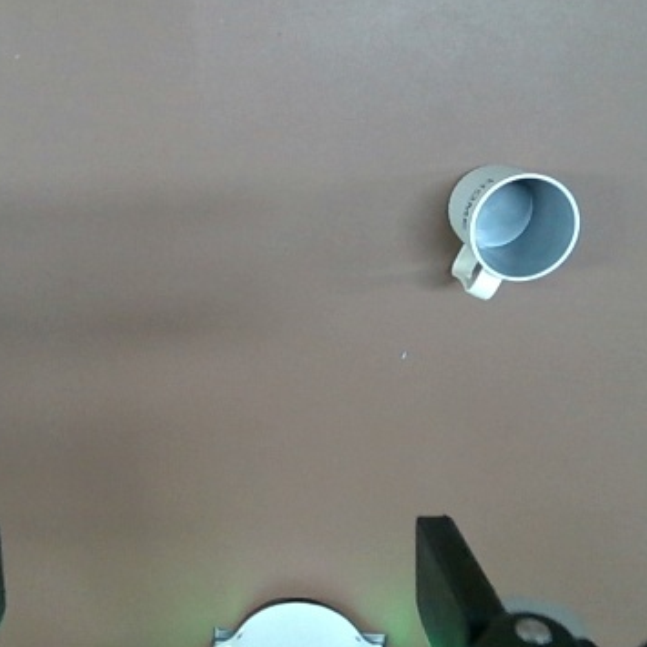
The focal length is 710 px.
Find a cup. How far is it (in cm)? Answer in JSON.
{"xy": [514, 219], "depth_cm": 62.6}
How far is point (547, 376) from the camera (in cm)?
66.4
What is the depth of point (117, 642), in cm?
77.7
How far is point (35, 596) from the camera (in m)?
0.768
